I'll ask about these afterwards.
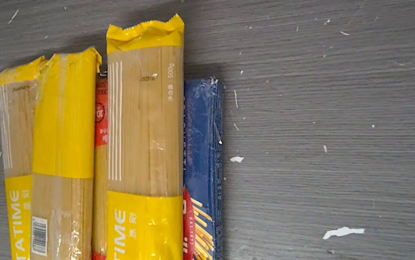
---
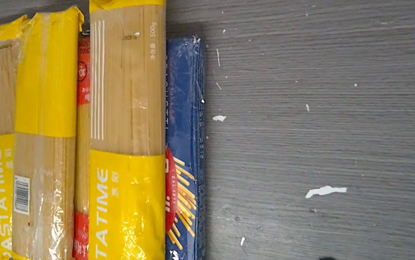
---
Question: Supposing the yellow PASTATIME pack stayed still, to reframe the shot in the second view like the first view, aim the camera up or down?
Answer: up

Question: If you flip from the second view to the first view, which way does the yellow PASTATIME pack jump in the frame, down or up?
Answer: down

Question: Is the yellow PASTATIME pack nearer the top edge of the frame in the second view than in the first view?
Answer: yes

